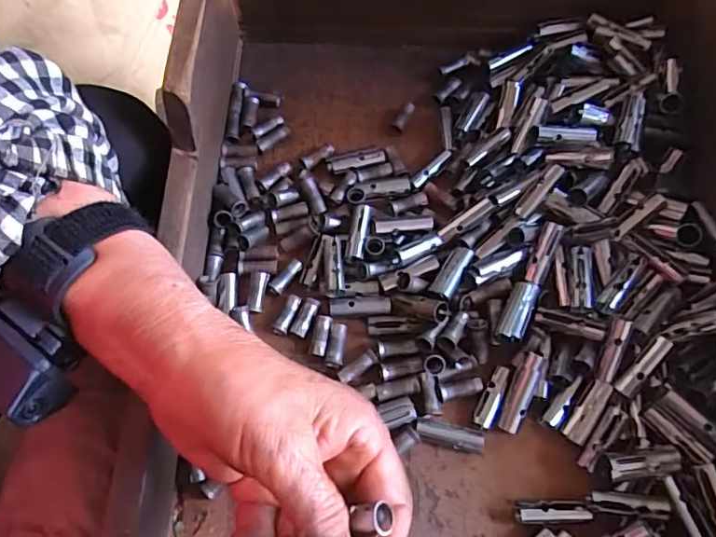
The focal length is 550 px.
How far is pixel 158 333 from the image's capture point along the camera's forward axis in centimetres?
22.4

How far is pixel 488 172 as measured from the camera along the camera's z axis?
14.04 inches

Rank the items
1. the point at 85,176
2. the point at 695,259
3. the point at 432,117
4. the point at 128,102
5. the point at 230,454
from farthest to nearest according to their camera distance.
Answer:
1. the point at 432,117
2. the point at 128,102
3. the point at 695,259
4. the point at 85,176
5. the point at 230,454

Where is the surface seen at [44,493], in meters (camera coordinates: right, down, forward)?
(-0.174, 0.125, 0.300)

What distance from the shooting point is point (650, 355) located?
0.300 meters

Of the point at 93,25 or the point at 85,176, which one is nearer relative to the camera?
the point at 85,176

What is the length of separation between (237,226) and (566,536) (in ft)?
0.826

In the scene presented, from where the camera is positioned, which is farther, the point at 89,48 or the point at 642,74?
the point at 89,48

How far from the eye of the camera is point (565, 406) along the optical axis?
0.312 m

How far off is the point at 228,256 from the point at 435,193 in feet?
0.463

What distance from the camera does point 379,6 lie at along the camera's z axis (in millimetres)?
400

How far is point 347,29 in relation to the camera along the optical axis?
420 millimetres

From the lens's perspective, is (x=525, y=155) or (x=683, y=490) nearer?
(x=683, y=490)

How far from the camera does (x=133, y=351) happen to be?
231 millimetres

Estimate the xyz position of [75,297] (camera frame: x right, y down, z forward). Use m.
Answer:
(-0.122, 0.013, 0.235)

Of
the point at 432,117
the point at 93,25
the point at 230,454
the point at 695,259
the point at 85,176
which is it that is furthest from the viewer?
the point at 93,25

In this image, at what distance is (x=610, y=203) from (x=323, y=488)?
0.244 m

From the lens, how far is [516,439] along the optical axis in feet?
1.029

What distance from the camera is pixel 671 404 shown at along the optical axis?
0.292 m

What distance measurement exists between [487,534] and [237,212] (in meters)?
0.236

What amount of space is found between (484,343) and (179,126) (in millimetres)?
217

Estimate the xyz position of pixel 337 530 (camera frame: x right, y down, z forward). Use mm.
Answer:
(-8, 95, 201)

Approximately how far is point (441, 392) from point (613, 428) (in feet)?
0.297
